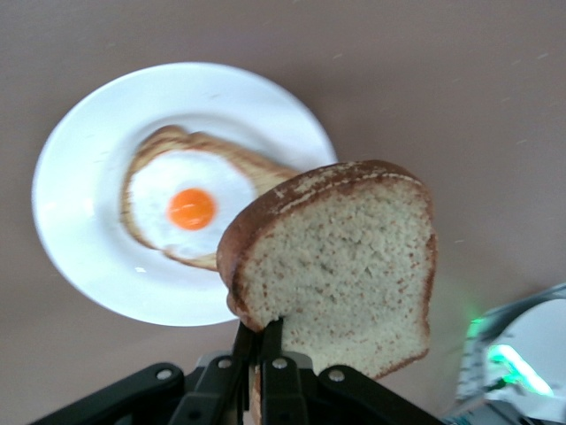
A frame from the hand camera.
**Which is nearer to the camera, would you say: the spot at x=234, y=279 or the spot at x=271, y=62?**
The closer one is the spot at x=234, y=279.

**Verify: the spot at x=370, y=350 has smaller depth from the camera than the spot at x=425, y=34.**
Yes.

**i need the depth for the egg slice at pixel x=190, y=207
No need to be exact.**
It's about 251 millimeters away.

**What depth does the camera see the spot at x=78, y=303 at? No need to be exact.**
305 millimeters or so.

**How far is the spot at x=501, y=189 from me, looking through this camera? No need to be exact.**
About 383 millimeters.

**Depth to the spot at x=213, y=168, please. No need to be exact.**
Looks like 246 millimeters.

